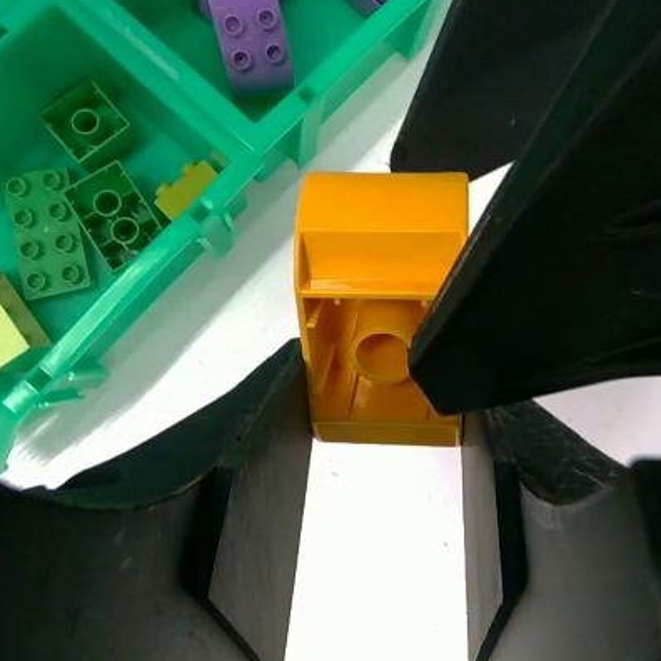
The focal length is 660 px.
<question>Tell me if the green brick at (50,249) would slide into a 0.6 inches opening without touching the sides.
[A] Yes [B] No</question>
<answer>B</answer>
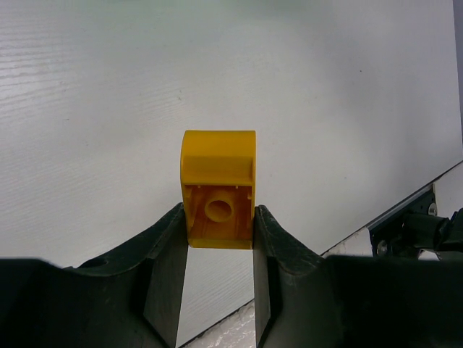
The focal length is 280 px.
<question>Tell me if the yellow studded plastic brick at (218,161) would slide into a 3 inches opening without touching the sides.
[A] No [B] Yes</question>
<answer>B</answer>
